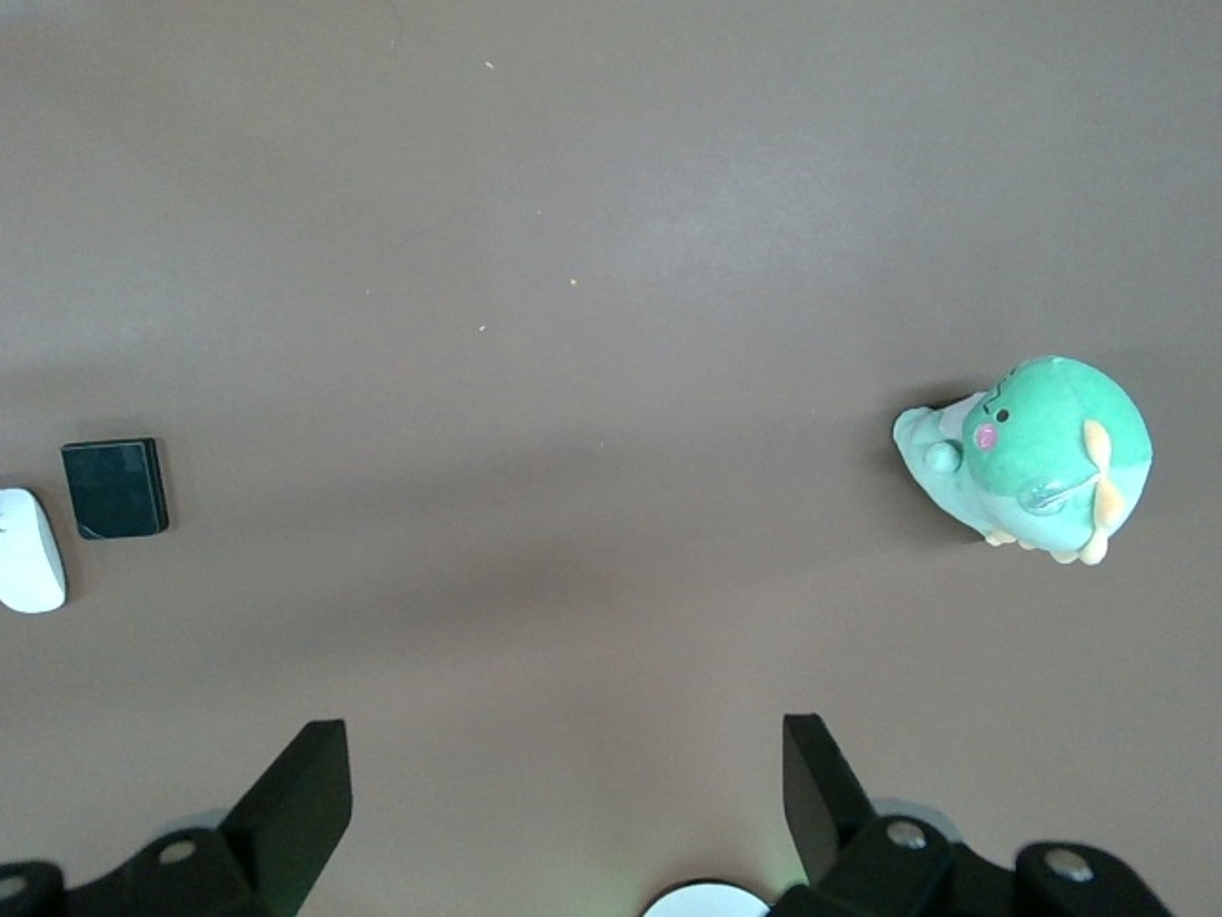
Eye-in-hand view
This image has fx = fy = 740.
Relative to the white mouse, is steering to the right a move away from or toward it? Away from.
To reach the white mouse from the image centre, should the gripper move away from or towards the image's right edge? Away from.
